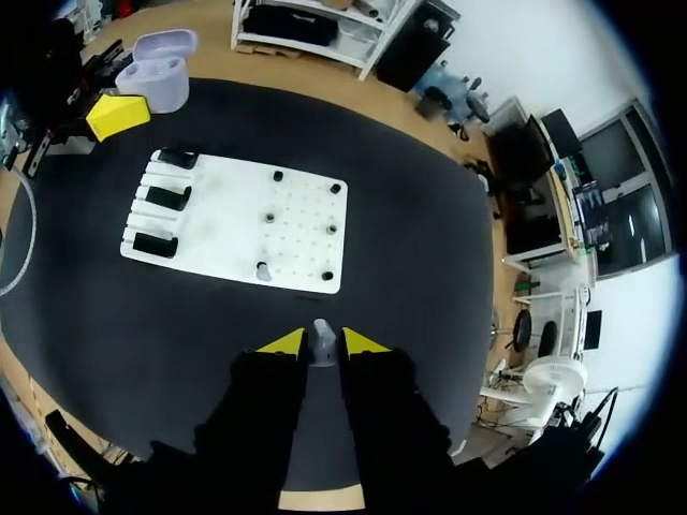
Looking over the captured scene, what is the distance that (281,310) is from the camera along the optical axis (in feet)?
0.861

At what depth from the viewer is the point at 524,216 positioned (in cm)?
157.9

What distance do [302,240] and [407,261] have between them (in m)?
0.165

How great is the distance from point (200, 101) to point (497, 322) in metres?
2.239

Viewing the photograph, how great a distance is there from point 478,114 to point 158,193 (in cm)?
220.6

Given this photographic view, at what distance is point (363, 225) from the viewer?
323mm

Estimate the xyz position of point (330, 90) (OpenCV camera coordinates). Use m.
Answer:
(-0.004, -1.162, 1.362)

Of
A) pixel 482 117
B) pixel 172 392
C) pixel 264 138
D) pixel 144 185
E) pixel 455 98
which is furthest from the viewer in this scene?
pixel 455 98

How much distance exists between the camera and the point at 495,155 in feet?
6.609

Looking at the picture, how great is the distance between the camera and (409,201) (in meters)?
0.364

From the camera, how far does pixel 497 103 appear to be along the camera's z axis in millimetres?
1565

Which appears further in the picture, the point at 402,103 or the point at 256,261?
the point at 402,103

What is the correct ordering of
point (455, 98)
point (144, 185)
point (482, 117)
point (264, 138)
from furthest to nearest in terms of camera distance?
point (455, 98) > point (482, 117) > point (264, 138) > point (144, 185)

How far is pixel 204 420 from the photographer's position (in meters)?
0.196

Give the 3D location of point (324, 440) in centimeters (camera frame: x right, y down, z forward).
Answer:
(-0.8, 27.1, 23.8)

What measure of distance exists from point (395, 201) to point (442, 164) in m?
0.187

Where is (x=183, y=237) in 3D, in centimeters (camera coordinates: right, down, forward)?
(-17.8, -1.5, 23.3)

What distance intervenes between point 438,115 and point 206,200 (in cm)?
201.3

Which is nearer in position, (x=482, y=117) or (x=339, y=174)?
(x=339, y=174)

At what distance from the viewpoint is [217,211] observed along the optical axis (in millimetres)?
254

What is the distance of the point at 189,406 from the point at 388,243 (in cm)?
36.3

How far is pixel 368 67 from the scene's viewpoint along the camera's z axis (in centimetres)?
137.6

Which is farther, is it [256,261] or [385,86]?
[385,86]
